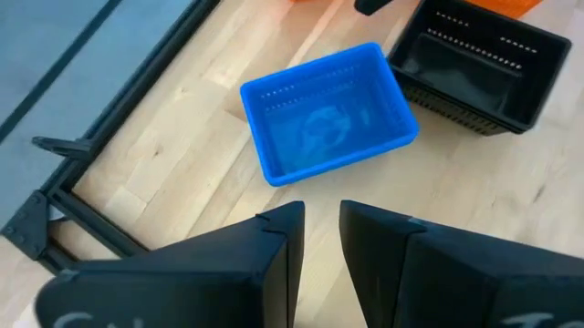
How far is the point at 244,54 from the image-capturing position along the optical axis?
1.358ft

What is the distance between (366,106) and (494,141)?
15.6cm

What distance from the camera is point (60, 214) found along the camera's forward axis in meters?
0.34

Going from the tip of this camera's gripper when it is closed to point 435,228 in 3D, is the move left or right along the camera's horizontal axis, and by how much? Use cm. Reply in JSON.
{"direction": "right", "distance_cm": 2.2}

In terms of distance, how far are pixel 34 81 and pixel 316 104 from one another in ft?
5.40

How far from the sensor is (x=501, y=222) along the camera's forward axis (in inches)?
12.67

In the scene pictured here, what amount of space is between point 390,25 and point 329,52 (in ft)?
0.30

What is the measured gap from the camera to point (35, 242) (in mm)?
333

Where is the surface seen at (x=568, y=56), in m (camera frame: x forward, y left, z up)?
(0.372, -0.348, 0.139)

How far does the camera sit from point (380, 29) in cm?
40.8

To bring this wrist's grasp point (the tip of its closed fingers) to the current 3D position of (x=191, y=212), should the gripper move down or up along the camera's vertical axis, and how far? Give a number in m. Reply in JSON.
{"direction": "down", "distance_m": 0.036}

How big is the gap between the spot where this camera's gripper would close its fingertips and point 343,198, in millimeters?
238

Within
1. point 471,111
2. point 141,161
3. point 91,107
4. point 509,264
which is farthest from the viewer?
point 91,107

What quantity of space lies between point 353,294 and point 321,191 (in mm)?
116

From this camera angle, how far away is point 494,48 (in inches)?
14.02

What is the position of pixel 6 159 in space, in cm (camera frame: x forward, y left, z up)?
(127.5, 125.4, 2.9)

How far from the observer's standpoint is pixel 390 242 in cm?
7.1

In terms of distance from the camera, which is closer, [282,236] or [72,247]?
[282,236]

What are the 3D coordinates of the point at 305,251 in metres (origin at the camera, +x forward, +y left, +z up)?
(0.328, -0.012, -0.094)

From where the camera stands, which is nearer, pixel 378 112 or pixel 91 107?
pixel 378 112

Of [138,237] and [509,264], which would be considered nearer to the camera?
[509,264]

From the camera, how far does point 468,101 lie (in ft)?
1.00

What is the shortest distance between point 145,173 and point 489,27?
450 millimetres

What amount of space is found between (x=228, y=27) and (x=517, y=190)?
429mm

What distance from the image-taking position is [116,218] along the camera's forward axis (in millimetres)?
357

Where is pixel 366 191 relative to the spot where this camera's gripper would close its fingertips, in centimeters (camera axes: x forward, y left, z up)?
(23.3, -7.3, -1.0)

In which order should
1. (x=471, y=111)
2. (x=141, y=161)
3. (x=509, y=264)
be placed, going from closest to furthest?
1. (x=509, y=264)
2. (x=471, y=111)
3. (x=141, y=161)
